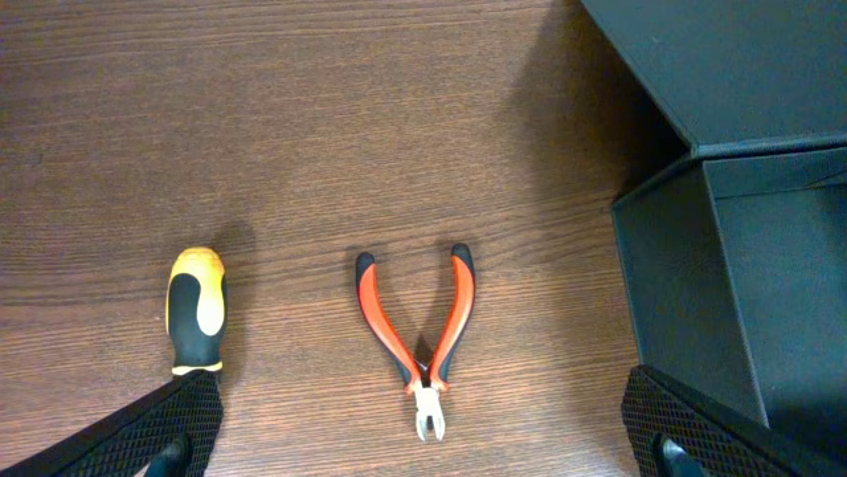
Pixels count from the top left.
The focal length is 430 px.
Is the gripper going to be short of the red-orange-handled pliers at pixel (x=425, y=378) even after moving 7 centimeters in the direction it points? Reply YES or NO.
YES.
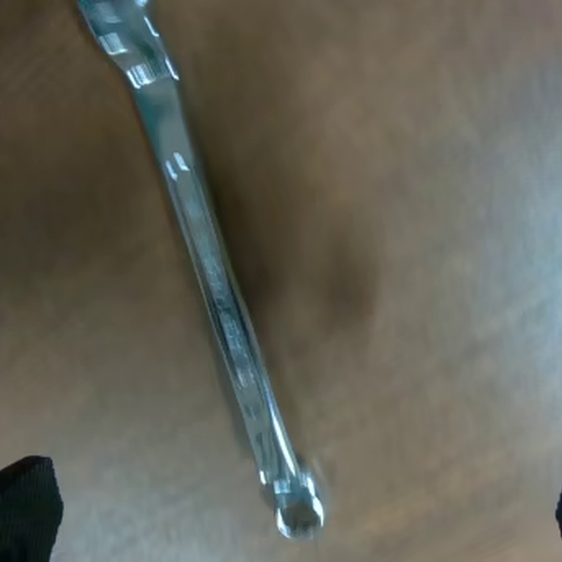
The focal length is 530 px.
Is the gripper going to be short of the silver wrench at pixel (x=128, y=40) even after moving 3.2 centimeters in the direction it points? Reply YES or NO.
YES.
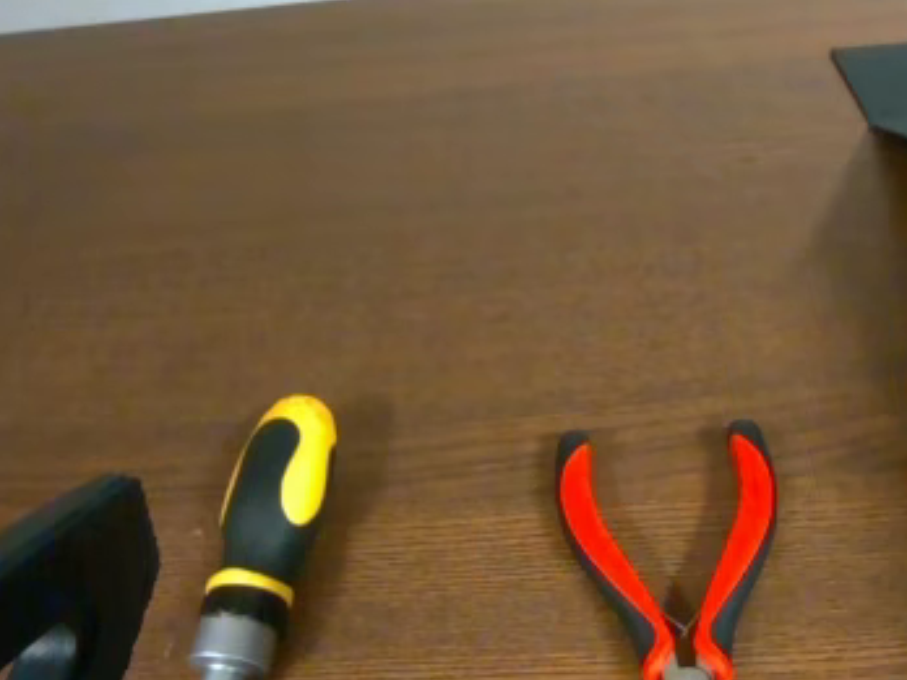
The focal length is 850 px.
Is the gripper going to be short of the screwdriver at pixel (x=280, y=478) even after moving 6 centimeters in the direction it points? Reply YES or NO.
YES.
